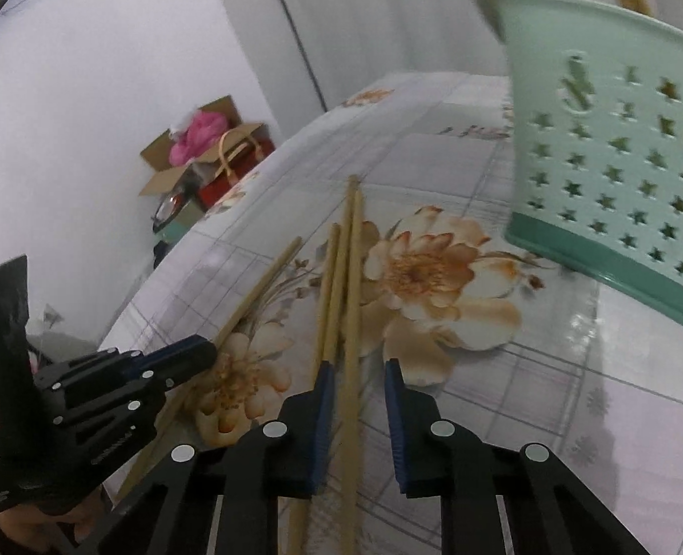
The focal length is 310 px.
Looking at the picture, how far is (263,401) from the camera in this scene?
0.153 metres

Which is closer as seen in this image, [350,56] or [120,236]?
[350,56]

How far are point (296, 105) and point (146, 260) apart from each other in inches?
39.49

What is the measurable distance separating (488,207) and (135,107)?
1.530 metres

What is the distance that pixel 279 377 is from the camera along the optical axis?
0.160m

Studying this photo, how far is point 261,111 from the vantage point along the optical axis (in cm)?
103.6

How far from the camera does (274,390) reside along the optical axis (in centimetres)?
15.5

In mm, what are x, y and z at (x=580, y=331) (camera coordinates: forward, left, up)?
(117, -119, -25)

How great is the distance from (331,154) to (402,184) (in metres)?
0.112

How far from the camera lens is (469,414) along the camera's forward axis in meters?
0.116

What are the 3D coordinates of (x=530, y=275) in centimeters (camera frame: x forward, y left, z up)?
(14.8, -10.5, 0.2)

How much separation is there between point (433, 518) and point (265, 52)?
1.272m

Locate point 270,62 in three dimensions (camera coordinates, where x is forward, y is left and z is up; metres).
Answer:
(0.924, 0.277, 0.809)

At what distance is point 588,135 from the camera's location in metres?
0.088

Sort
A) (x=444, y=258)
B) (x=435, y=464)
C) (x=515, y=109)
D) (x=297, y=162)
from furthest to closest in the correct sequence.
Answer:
(x=297, y=162) > (x=444, y=258) > (x=515, y=109) > (x=435, y=464)

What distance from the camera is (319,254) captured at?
21.3 cm

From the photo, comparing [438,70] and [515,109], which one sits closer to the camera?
[515,109]

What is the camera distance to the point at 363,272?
188 millimetres

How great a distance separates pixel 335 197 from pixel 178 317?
162mm

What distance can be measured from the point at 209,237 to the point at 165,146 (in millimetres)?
1258

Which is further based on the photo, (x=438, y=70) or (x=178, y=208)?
(x=178, y=208)

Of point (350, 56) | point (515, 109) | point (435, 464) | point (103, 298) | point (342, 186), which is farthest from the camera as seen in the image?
point (103, 298)

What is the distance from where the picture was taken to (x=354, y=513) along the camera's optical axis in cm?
10.3
